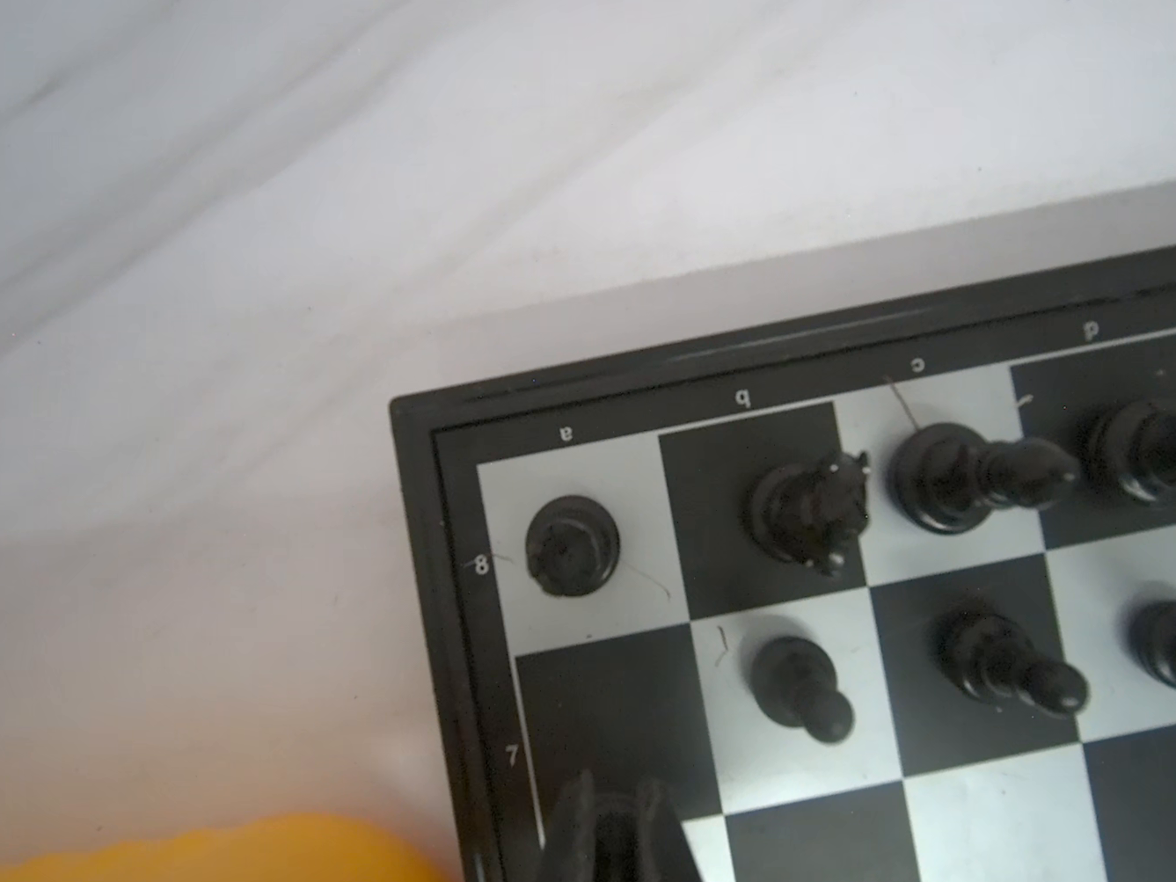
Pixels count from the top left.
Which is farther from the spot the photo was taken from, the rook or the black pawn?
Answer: The rook.
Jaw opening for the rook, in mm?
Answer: ~18 mm.
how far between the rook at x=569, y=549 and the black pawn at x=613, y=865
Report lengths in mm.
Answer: ~47 mm.
